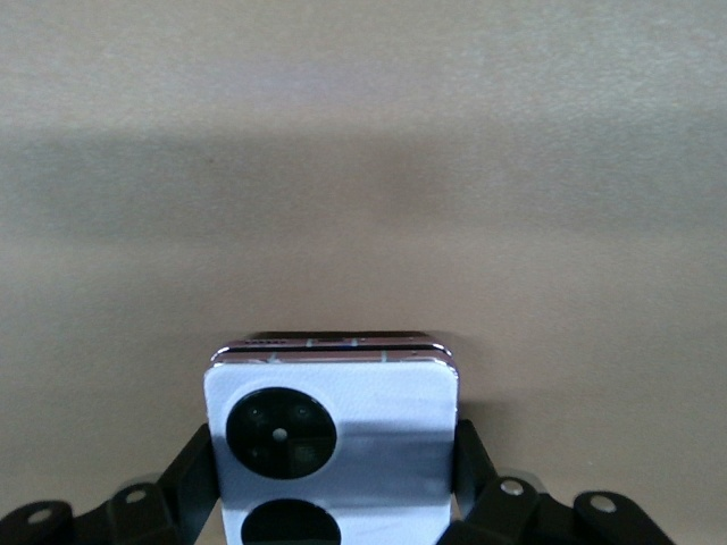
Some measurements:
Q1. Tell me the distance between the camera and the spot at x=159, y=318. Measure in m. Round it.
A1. 0.14 m

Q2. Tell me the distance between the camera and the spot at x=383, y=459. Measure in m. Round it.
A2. 0.13 m

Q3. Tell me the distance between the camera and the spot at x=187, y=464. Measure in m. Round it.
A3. 0.12 m

